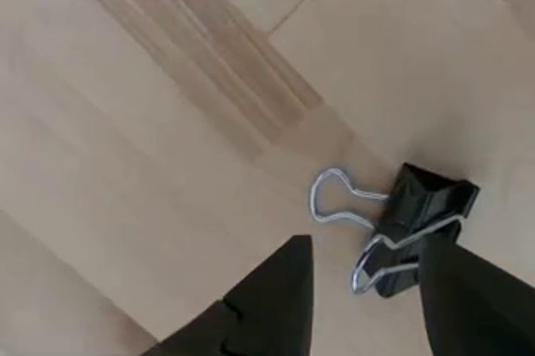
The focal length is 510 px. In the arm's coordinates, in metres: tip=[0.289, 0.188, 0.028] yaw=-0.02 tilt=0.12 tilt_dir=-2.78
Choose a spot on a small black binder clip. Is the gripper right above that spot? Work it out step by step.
Small black binder clip: pixel (421, 216)
Going straight down, the gripper lands at: (367, 186)
Gap right in the image ≈ 0.014 m
Gap up in the image ≈ -0.004 m
Image right, in the arm's axes = (cos(yaw), sin(yaw)) = (cos(-0.02), sin(-0.02)) = (1.000, -0.020)
Image up, in the arm's axes = (-sin(yaw), cos(yaw)) = (0.020, 1.000)
Move = gap right × image right + gap up × image up = 0.014 × (1.000, -0.020) + (-0.004) × (0.020, 1.000) = (0.014, -0.004) m
Goal = tip + move = (0.289, 0.188) + (0.014, -0.004) = (0.303, 0.184) m
Distance to move = √(0.014² + (-0.004)²) = 0.015 m
Lined up (within 0.02 m)? 0.015 < 0.02, so yes
